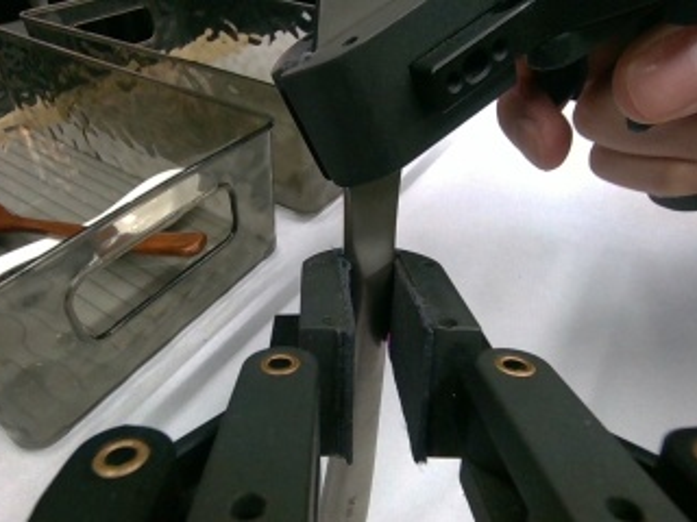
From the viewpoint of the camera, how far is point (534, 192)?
330 mm

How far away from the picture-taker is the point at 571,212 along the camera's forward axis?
1.035 feet

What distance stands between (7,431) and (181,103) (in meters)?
0.169

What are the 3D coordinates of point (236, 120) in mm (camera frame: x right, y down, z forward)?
(-55, -69, 230)

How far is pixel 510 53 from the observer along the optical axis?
0.286 ft

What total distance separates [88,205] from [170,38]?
23.8 centimetres

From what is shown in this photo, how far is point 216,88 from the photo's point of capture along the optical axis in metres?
0.263

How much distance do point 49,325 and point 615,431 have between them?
0.220 m

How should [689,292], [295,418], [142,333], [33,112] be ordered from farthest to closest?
[33,112] > [689,292] > [142,333] > [295,418]

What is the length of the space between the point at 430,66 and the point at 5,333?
142 millimetres

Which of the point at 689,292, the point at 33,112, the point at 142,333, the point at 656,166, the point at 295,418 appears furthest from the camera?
the point at 33,112

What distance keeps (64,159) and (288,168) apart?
0.174 meters

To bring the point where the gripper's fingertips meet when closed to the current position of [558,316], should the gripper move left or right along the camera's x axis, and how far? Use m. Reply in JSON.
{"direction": "right", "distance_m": 0.103}

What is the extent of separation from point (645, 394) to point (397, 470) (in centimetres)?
12.0

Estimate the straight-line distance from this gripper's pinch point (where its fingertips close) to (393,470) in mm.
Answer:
98

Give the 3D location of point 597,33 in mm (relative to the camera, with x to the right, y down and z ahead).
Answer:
(49, -44, 94)

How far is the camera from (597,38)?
9.4 centimetres

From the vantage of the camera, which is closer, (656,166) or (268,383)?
(268,383)

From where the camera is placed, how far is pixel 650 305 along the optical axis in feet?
0.841

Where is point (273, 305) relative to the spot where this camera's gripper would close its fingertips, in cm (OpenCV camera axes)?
(-4.2, 1.5, 12.2)

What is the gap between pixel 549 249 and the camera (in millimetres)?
286

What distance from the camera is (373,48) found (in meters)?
0.080

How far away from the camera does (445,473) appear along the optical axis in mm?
180

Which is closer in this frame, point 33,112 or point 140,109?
point 140,109

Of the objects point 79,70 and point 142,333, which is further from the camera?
point 79,70

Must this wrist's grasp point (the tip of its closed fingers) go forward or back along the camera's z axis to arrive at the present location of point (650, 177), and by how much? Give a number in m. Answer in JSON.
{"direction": "forward", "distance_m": 0.038}

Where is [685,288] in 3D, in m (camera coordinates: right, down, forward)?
(0.186, 0.015, 0.269)
